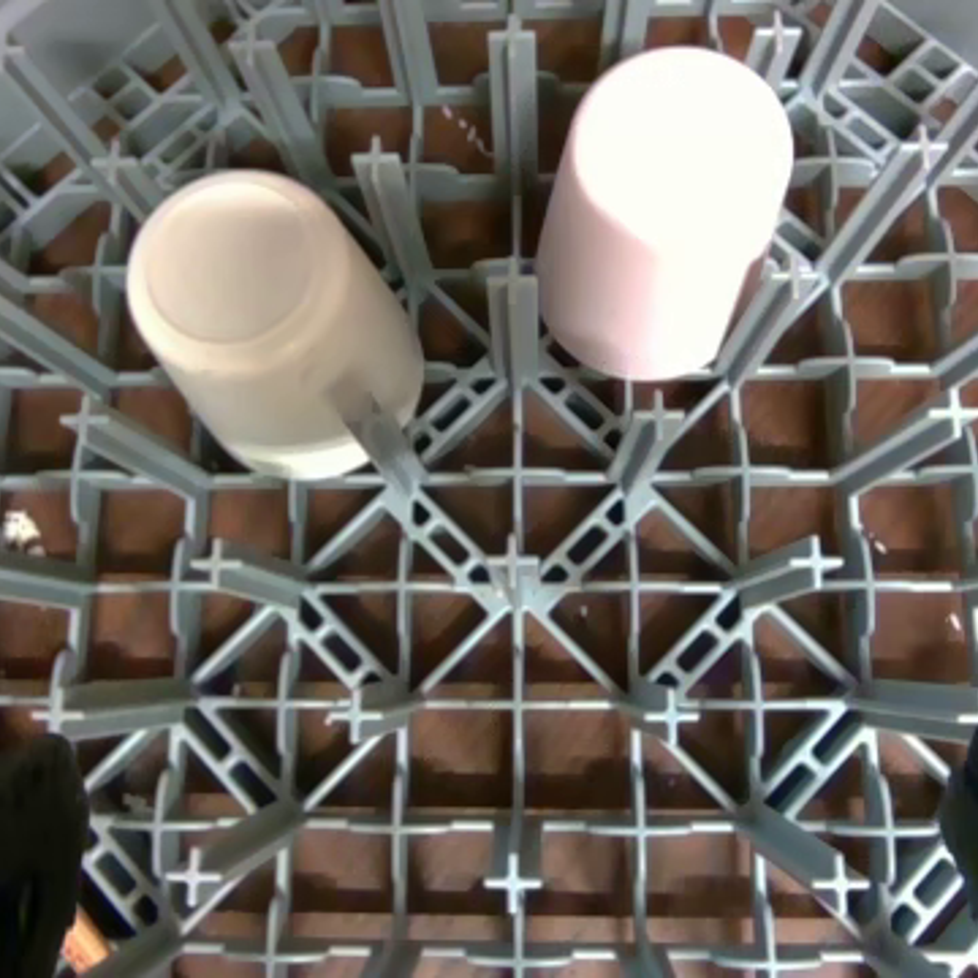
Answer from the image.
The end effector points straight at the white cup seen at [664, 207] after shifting 0.039 m to the right and 0.043 m up.
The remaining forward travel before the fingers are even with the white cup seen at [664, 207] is 0.157 m.
